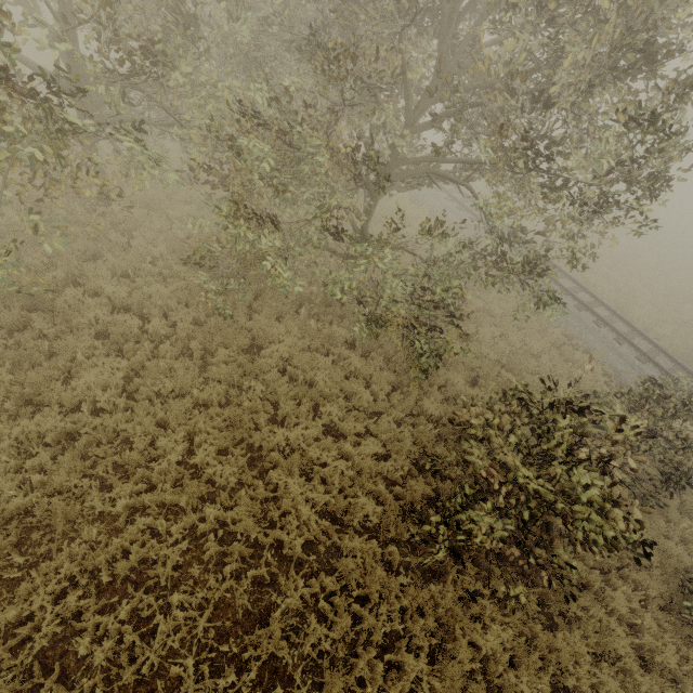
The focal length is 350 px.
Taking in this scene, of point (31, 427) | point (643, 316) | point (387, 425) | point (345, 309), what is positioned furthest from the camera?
point (643, 316)

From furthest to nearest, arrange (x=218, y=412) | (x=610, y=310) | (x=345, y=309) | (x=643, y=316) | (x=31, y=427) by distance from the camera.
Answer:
(x=643, y=316) > (x=610, y=310) > (x=345, y=309) > (x=218, y=412) > (x=31, y=427)

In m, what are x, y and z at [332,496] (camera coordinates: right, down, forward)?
(-0.27, 2.95, 6.82)

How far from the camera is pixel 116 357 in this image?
24.4ft

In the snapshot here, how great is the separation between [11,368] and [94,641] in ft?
15.9

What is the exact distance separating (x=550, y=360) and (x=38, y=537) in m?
14.0

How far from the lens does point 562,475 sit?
545cm

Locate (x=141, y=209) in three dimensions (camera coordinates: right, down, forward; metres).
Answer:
(-6.42, -4.29, 10.84)

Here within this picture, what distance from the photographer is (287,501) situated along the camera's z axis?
636 cm

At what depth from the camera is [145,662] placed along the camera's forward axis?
4668 millimetres

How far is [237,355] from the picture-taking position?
27.7ft

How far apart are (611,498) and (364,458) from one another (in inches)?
166

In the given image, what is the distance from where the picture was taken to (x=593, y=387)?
11875 millimetres

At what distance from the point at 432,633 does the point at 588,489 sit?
3601mm

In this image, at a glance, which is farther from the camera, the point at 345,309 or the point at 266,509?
the point at 345,309

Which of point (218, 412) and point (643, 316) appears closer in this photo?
point (218, 412)

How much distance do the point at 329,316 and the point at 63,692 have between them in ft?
26.9

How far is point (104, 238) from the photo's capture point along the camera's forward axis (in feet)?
29.2

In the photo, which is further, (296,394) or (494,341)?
(494,341)

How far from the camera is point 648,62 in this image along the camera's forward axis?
478 centimetres

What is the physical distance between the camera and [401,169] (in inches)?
387

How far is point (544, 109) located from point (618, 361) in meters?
11.6

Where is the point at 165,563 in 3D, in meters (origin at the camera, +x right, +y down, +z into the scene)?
(-2.84, 3.40, 5.43)
